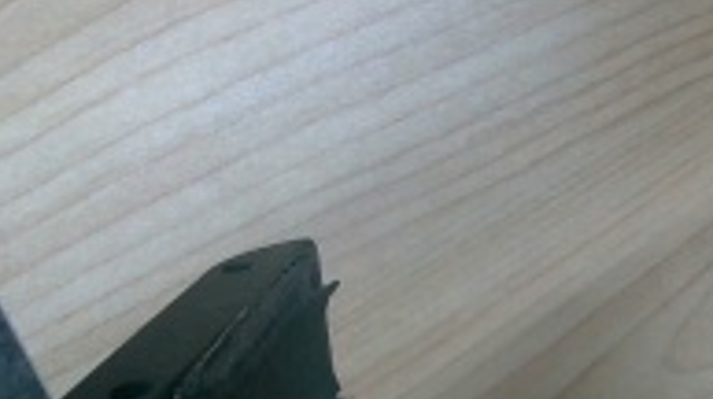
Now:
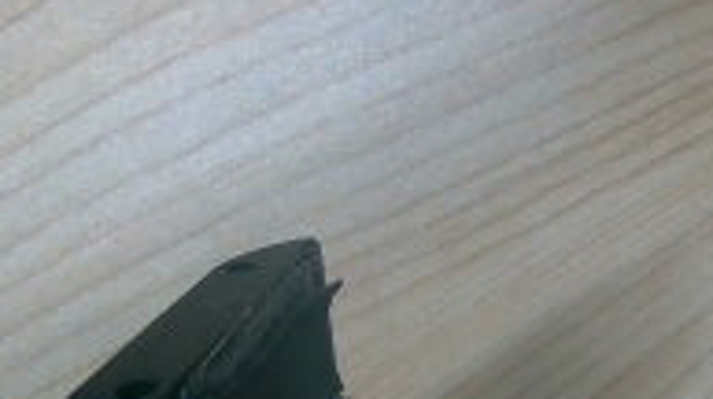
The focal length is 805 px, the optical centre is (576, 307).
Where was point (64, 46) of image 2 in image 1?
[81, 7]
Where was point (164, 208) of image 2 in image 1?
[171, 156]
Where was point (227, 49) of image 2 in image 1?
[231, 11]
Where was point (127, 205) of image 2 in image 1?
[137, 152]
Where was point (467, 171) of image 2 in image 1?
[452, 123]
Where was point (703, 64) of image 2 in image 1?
[673, 25]
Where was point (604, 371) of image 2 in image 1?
[580, 309]
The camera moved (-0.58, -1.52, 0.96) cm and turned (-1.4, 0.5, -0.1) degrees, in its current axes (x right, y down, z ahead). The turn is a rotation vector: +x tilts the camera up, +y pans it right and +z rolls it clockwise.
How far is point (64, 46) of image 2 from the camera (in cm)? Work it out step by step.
Same point in image 1: (81, 7)
Lens distortion: small
Without the rotation = (81, 7) rotated by (1.4, -0.5, 0.1) degrees = (67, -18)
Shift in y = -18 - 46 = -64 px
Pixels from centre = -18 - 307 = -325 px
Depth = (focal length · move down - pixels from centre · move ahead) / shift = (805 · (-1.52) - (-325) · 0.96) / (-64) = (-1223.6 - (-312)) / (-64) = -911.6 / (-64) = 14.2 cm
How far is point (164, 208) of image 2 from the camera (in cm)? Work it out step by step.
Same point in image 1: (171, 156)
Lens distortion: small
Without the rotation = (171, 156) rotated by (1.4, -0.5, 0.1) degrees = (160, 134)
Shift in y = 134 - 208 = -74 px
Pixels from centre = 134 - 307 = -173 px
Depth = (focal length · move down - pixels from centre · move ahead) / shift = (805 · (-1.52) - (-173) · 0.96) / (-74) = (-1223.6 - (-166.08)) / (-74) = -1057.52 / (-74) = 14.3 cm
